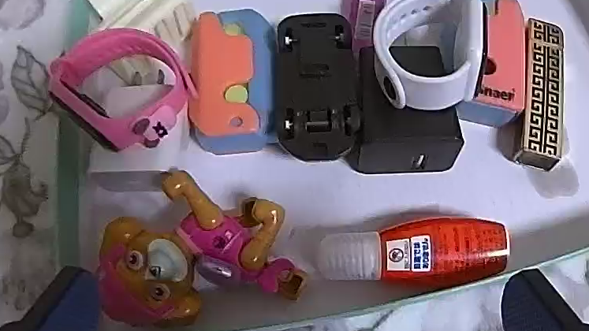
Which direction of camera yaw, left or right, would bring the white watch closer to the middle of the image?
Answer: Right
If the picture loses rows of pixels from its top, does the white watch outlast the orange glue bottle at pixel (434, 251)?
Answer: No
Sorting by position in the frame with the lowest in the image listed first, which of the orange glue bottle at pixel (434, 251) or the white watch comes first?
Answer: The orange glue bottle
